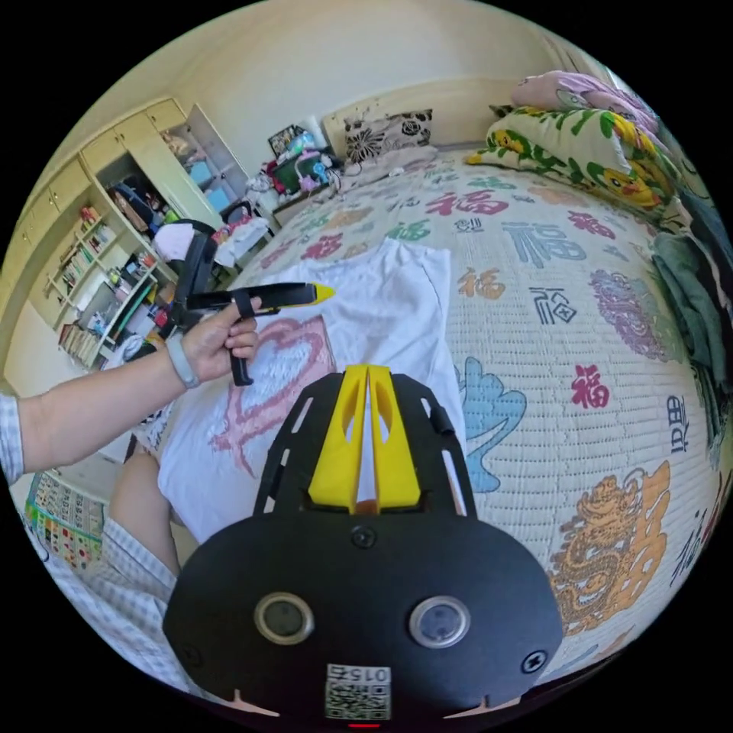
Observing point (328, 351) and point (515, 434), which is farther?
point (328, 351)

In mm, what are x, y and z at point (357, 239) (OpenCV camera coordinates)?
(-19, -347, 506)

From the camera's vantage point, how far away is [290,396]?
299 millimetres

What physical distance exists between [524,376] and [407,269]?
254 mm

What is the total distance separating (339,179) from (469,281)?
1419mm

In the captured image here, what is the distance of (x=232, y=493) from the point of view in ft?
0.824

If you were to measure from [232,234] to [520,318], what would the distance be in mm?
1857

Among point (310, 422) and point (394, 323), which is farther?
point (394, 323)

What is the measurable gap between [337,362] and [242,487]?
0.747ft

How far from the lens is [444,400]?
0.212m

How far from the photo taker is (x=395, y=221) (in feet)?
1.613

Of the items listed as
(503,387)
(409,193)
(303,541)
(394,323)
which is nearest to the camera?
(303,541)

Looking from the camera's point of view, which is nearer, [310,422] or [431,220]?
[310,422]

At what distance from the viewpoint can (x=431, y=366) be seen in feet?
0.783

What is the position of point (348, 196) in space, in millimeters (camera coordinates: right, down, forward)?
(-85, -900, 897)

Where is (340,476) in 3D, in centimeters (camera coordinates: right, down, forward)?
(-0.8, 3.4, 6.5)

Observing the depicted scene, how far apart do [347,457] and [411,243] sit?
45.3 centimetres

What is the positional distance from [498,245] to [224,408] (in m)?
0.585

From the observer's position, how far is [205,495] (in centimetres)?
26.9

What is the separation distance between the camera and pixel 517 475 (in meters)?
0.151

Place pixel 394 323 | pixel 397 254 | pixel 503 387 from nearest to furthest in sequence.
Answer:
pixel 503 387 → pixel 394 323 → pixel 397 254

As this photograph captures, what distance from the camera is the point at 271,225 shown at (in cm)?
172.8

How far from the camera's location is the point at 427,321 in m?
0.274
